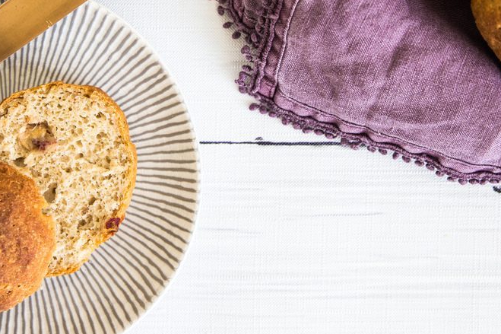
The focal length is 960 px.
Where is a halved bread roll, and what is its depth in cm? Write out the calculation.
Location: (65, 161)
Opposite edges: (27, 90), (108, 238)
Apparent size = sqrt((108 - 27)**2 + (238 - 90)**2) = 169 px
Real size ~ 7.4 cm
Distance from the camera = focal length * real size / apparent size = 960 * 7.4 / 169 = 42.0 cm
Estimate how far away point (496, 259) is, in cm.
46.1
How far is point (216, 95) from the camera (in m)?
0.45
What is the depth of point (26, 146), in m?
0.42
